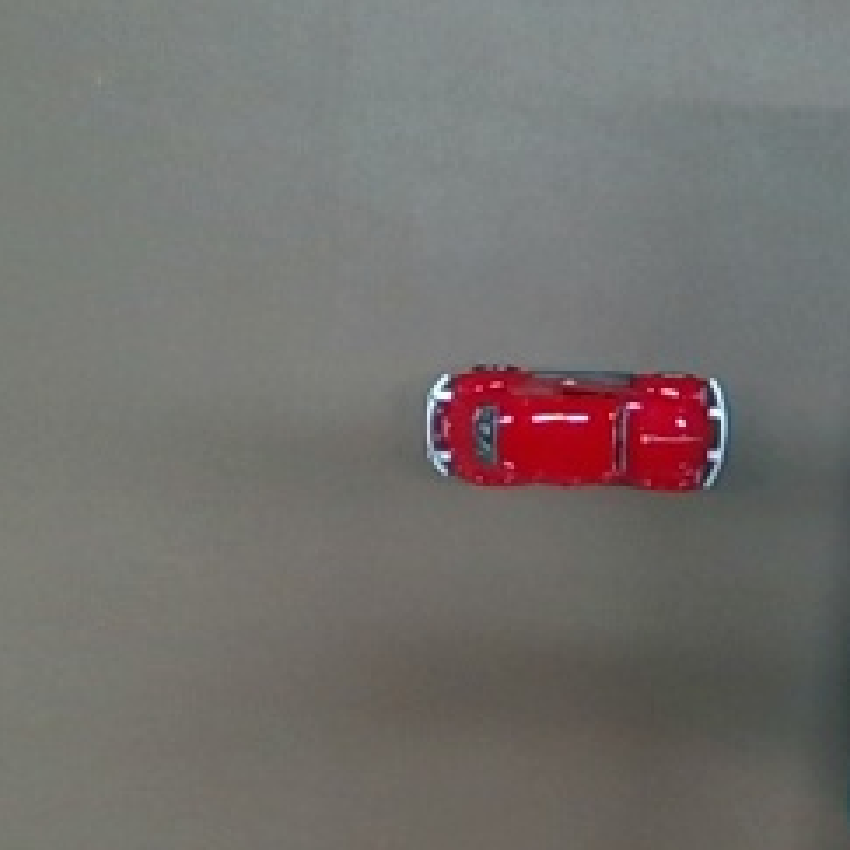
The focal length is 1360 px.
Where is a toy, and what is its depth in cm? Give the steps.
Location: (571, 425)
Edges: (424, 426), (725, 433)
Span in pixels = √((725 − 424)² + (433 − 426)²) = 301 px
True span ≈ 11.3 cm
Distance = focal length × true span ÷ span in pixels = 1360 × 11.3 ÷ 301 = 51.1 cm
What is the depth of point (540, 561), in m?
0.55
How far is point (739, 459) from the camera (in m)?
0.54
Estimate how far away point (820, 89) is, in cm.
51.1
